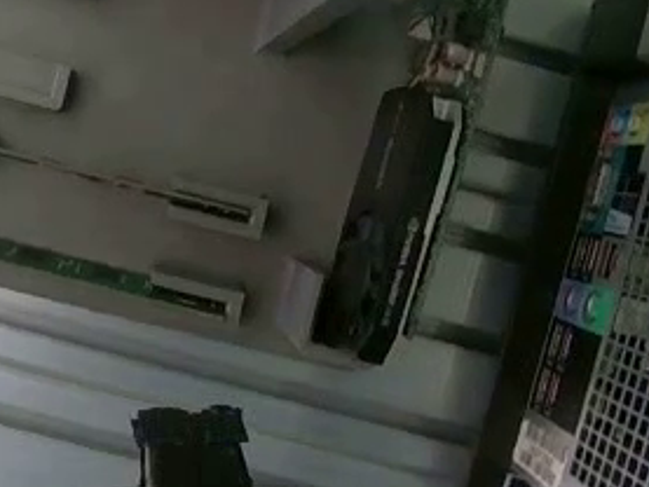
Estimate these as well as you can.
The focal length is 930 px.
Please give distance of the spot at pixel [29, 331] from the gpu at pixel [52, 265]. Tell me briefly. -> Roughly 1.6 in in a straight line.
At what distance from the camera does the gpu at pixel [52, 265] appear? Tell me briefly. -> Around 13.3 in.
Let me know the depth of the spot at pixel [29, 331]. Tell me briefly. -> Looks like 14.2 in.
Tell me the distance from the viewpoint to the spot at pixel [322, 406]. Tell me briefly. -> 15.3 in or so.
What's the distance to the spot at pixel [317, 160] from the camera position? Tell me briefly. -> 14.5 in, roughly.
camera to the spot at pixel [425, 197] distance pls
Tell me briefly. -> I'd estimate 12.0 in.
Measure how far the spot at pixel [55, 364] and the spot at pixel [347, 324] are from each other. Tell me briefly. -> Approximately 4.9 in.
